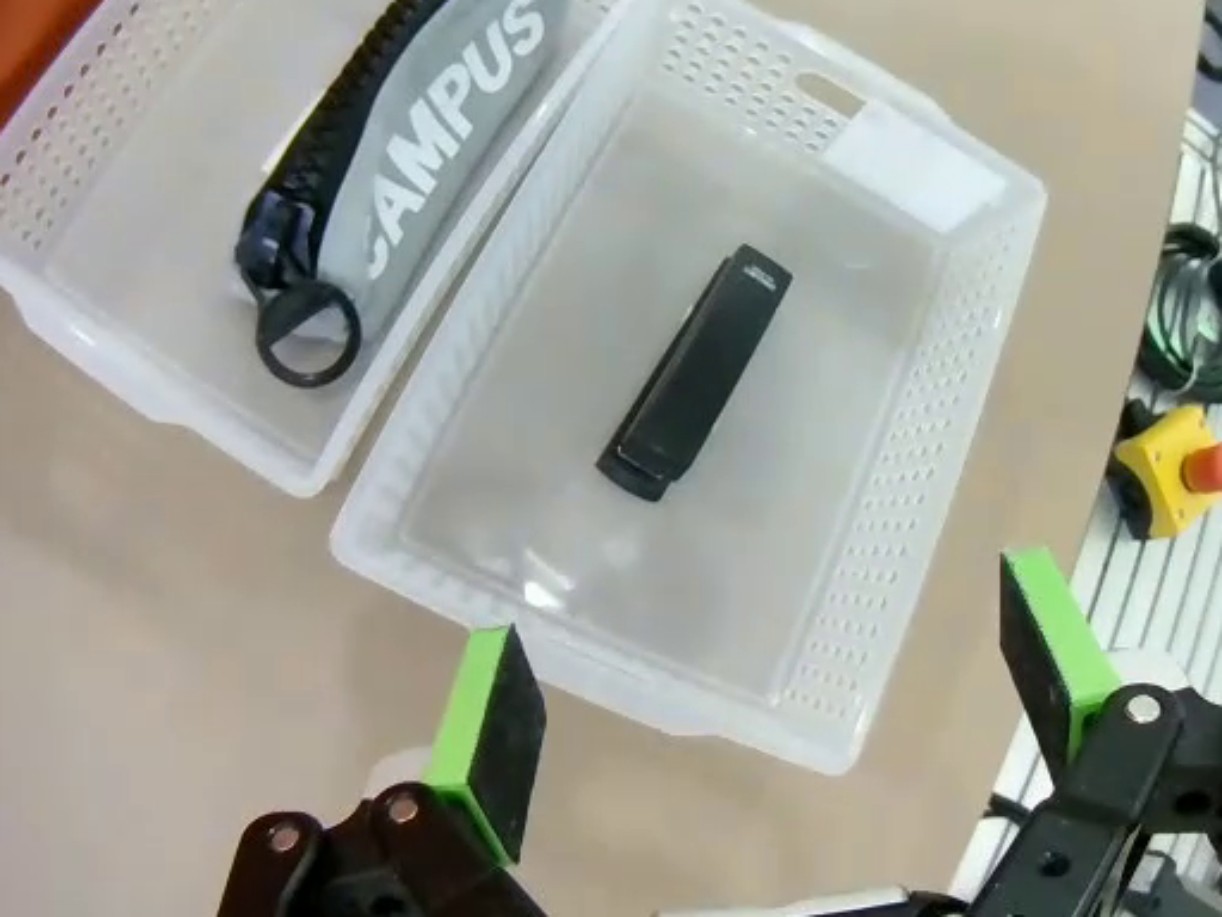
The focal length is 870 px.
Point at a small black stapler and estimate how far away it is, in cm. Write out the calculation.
Location: (695, 371)
Edges: (627, 491), (769, 259)
Size in pixels = √((769 - 627)² + (491 - 259)²) = 272 px
Physical size ≈ 12.0 cm
Depth = focal length × physical size / size in pixels = 870 × 12.0 / 272 = 38.4 cm
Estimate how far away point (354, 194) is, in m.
0.29
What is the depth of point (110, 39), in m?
0.30
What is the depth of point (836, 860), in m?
0.37
